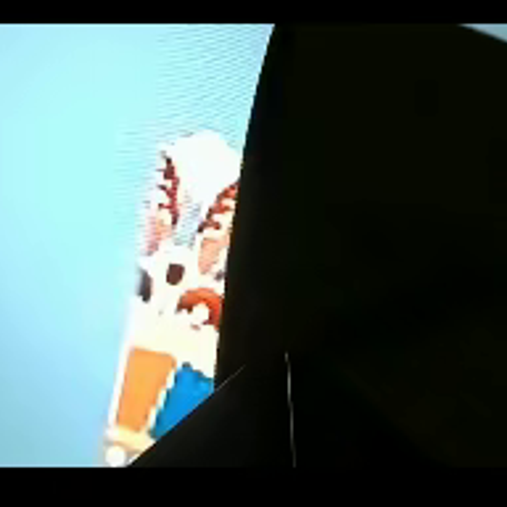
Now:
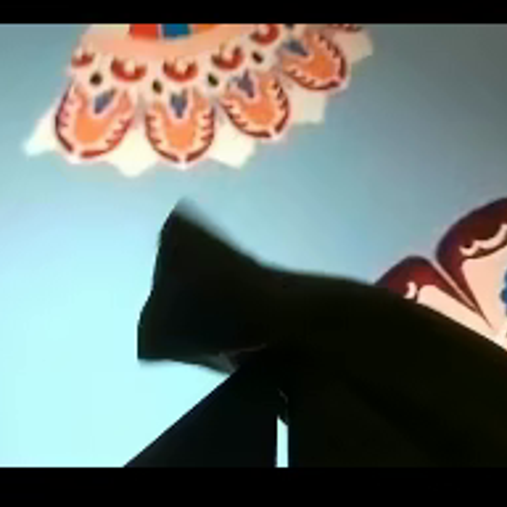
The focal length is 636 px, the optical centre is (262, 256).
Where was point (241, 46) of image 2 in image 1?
out of view
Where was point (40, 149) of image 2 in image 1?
out of view
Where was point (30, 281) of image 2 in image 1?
out of view
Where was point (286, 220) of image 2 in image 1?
out of view
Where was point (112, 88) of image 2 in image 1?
out of view
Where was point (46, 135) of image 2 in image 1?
out of view
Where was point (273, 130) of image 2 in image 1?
out of view
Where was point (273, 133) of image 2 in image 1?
out of view
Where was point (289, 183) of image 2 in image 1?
out of view
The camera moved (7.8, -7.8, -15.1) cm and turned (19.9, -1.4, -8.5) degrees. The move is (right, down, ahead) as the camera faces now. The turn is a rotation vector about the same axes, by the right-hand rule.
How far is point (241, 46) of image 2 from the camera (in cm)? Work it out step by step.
In image 1: out of view, so can't triangulate
Estimated depth ≈ 46.3 cm
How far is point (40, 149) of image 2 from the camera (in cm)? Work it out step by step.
In image 1: out of view, so can't triangulate
Estimated depth ≈ 42.0 cm
